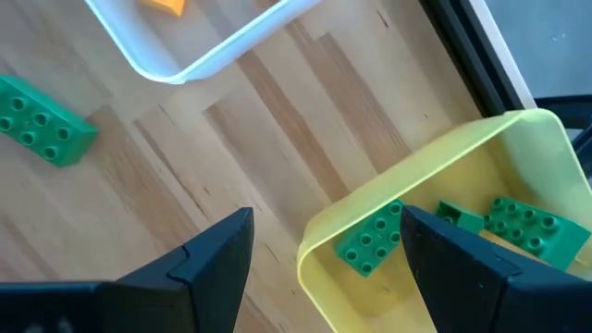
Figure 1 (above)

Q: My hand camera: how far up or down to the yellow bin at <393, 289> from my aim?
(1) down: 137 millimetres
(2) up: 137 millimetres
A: 1
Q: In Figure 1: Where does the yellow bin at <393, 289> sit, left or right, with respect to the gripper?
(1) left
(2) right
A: 2
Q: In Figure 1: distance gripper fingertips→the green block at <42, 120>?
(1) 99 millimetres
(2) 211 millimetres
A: 2
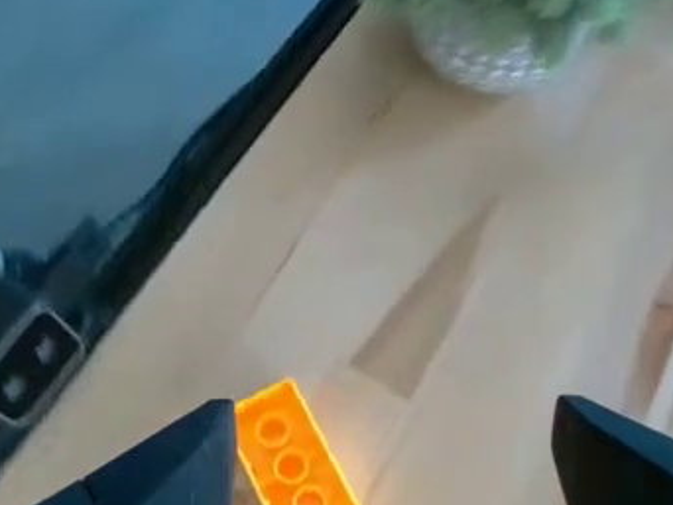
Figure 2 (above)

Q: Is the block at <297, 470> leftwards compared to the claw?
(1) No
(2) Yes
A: 2
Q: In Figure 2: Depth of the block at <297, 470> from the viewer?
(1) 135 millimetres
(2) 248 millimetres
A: 2
